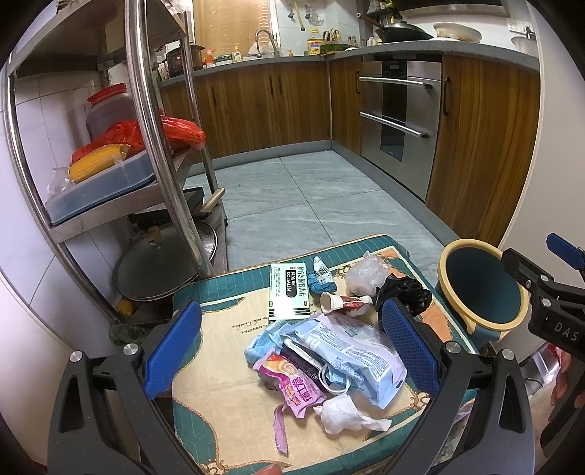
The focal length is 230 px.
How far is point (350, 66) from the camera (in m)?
1.030
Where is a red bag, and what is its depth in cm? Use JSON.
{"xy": [181, 130], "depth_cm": 42.1}
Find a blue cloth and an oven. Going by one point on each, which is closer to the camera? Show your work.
Blue cloth: at (315, 287), depth ≈ 38.7 cm
Oven: at (401, 91), depth ≈ 74.0 cm
Compare the depths: 38.7 < 74.0
Closer: blue cloth
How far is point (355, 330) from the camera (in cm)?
31.5
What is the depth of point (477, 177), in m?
0.525
